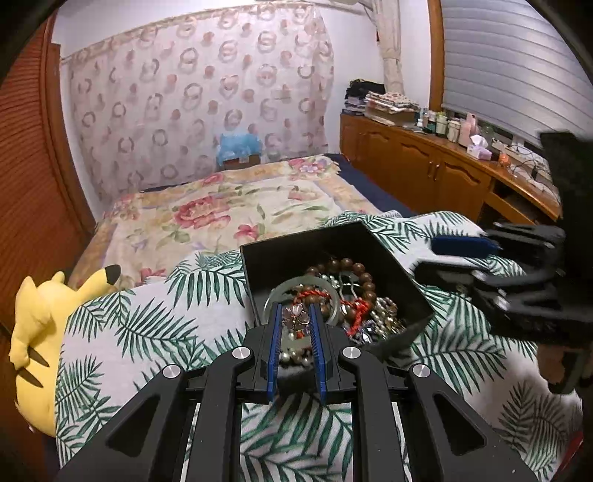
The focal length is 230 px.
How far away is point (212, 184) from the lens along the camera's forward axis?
3.709 ft

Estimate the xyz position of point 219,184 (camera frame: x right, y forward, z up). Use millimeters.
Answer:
(-407, 1130, 364)

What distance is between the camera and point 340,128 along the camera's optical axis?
6.441ft

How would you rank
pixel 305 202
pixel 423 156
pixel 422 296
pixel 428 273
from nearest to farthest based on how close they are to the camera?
pixel 428 273 < pixel 422 296 < pixel 305 202 < pixel 423 156

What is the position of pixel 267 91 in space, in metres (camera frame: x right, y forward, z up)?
(-0.241, 1.543, 1.334)

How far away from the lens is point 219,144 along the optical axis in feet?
5.575

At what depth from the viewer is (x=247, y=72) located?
54.62 inches

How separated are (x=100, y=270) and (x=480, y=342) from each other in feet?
2.569

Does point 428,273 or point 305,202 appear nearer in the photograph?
point 428,273

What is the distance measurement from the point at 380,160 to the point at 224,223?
1350 millimetres

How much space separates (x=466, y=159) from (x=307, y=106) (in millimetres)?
1375

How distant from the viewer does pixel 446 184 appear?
43.31 inches

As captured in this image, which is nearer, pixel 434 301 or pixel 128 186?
pixel 434 301

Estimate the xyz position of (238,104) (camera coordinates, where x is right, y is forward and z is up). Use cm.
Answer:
(-47.3, 154.6, 122.0)

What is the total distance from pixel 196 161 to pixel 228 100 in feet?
1.911

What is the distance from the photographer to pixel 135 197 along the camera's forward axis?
1030 mm

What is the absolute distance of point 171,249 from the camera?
0.738 m

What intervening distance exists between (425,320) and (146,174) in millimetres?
2104

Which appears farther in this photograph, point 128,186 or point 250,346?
point 128,186

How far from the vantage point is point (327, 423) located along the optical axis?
13.7 cm

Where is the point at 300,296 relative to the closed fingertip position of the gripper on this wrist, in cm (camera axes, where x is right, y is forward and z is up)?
(0.4, 7.2, -0.5)

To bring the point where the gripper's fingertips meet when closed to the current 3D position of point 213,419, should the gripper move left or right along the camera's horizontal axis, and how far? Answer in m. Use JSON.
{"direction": "left", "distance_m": 0.023}

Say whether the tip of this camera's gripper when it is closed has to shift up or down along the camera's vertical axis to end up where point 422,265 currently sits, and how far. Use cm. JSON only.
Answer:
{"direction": "up", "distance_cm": 2.6}

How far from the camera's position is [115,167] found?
138.7 cm

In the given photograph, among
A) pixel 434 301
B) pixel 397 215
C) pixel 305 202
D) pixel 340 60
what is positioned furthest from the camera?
pixel 340 60

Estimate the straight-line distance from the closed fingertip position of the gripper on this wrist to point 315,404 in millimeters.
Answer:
88

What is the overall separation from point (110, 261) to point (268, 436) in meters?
0.839
